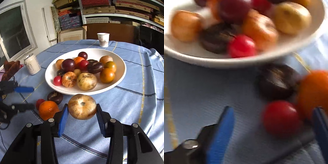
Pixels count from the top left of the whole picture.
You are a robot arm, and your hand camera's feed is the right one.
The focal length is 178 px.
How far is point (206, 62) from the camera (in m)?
0.147
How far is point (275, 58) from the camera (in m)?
0.162
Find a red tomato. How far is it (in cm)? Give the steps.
Location: (281, 118)
Endpoints: (264, 127), (298, 111)
Size in pixels = sqrt((298 - 264)^2 + (127 - 111)^2) = 38 px
True size: about 3.0 cm
Distance from the camera = focal length * true size / size in pixels = 178 * 3.0 / 38 = 14.1 cm
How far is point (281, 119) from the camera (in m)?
0.133
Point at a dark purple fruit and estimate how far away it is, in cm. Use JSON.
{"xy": [276, 81], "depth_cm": 16.0}
